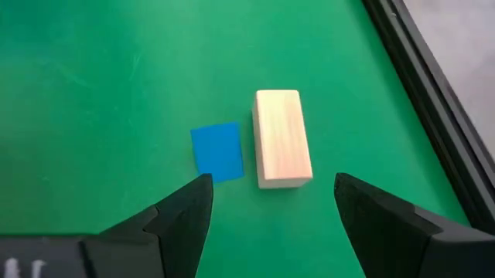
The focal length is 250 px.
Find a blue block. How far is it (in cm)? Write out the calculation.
Location: (215, 138)
Edges: (214, 125), (221, 180)
Apparent size = √((221 - 214)² + (180 - 125)²) = 55 px
Actual size ≈ 3.7 cm
Depth = focal length · actual size / apparent size = 250 · 3.7 / 55 = 16.8 cm
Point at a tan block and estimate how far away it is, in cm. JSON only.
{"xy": [282, 151], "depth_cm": 15.0}
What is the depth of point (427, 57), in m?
0.21
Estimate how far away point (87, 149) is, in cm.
16.5
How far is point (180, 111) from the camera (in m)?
0.18
